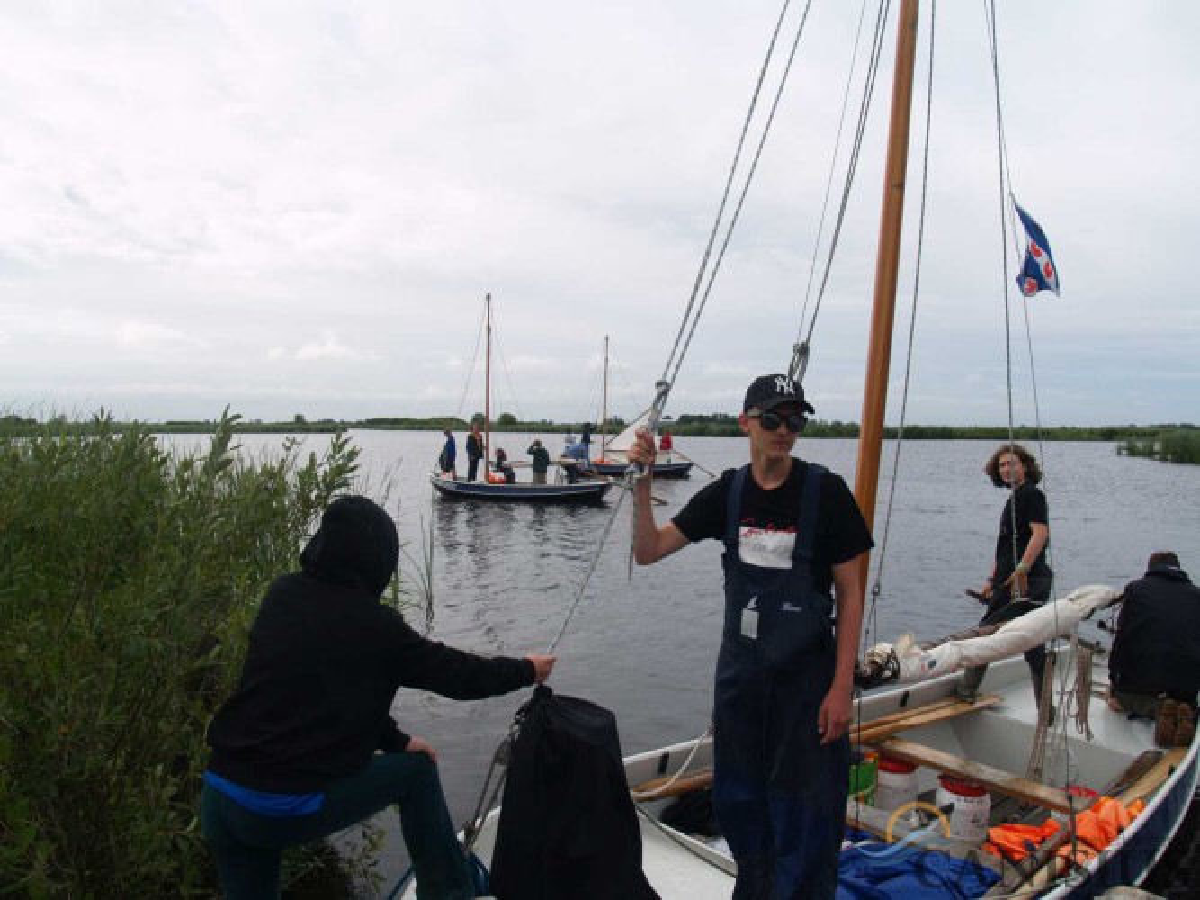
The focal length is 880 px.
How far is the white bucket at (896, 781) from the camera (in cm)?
587.1
